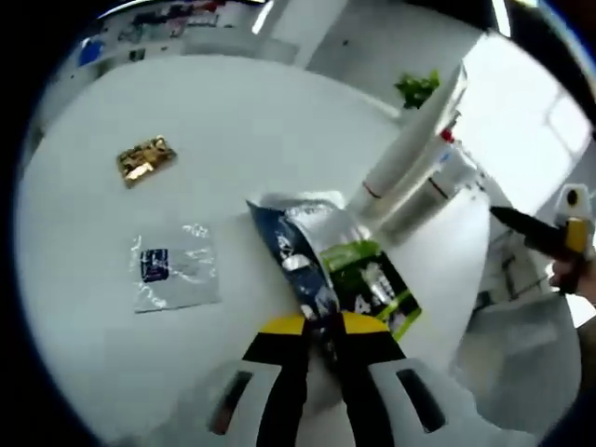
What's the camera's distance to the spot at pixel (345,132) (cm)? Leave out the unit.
35.8
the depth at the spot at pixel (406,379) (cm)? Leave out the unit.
5.1
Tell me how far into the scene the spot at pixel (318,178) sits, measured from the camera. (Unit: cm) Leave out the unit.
22.3
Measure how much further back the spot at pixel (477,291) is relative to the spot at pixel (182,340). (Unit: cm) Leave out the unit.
16.0
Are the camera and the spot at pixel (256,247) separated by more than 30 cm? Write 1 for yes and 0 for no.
0
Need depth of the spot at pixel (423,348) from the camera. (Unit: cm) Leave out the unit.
14.2
